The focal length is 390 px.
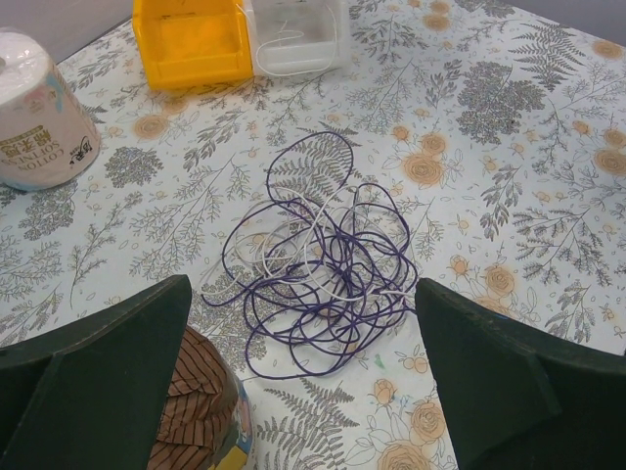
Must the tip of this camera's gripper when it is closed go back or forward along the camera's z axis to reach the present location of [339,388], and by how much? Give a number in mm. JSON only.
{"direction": "forward", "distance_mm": 160}

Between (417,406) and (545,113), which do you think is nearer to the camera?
(417,406)

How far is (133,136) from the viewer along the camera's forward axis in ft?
1.433

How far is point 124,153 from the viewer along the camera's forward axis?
0.424m

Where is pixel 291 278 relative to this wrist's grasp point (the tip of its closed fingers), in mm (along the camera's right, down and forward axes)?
(-11, 19, 205)

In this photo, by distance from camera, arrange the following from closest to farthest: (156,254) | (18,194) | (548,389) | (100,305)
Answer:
(548,389) → (100,305) → (156,254) → (18,194)

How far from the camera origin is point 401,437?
0.959 feet

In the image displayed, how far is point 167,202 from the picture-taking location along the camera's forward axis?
1.292 feet

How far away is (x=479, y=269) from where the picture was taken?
1.189ft

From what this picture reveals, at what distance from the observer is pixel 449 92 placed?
1.582 feet

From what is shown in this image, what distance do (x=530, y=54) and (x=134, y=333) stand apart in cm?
61.9

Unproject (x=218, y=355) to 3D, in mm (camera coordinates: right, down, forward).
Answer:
(-47, 63, 207)

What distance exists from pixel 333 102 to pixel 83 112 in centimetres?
27.7

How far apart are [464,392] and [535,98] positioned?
502 millimetres

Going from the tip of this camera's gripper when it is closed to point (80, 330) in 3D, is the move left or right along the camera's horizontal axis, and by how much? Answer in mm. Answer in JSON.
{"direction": "left", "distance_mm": 52}

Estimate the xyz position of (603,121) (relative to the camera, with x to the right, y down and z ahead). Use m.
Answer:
(0.364, -0.142, 0.462)

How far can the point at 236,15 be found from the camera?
0.430m

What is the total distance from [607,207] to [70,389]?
0.495 metres

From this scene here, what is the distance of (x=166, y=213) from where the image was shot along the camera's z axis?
1.270 ft

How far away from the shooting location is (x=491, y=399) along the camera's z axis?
0.089m

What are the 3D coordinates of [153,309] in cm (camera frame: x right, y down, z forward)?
(-4.6, 2.1, 11.4)

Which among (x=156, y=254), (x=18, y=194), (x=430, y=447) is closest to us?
(x=430, y=447)

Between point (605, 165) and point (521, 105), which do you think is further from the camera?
point (521, 105)

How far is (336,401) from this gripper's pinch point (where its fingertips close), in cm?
19.3

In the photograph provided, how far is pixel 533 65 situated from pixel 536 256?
30.0 cm

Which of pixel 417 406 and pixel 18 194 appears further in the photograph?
pixel 18 194

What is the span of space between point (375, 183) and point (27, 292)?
0.350m
